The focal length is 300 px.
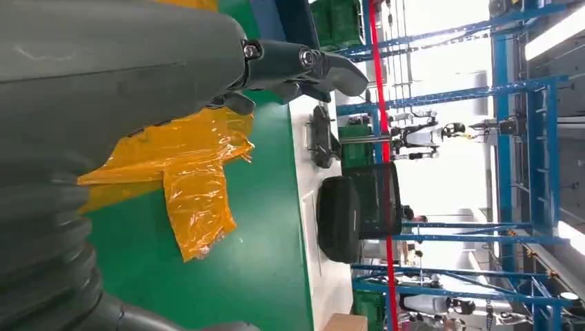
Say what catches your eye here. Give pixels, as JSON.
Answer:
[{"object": "yellow sheet", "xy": [200, 172]}]

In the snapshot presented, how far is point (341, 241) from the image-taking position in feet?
2.867

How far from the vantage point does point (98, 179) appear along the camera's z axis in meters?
0.279

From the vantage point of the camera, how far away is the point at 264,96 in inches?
24.56
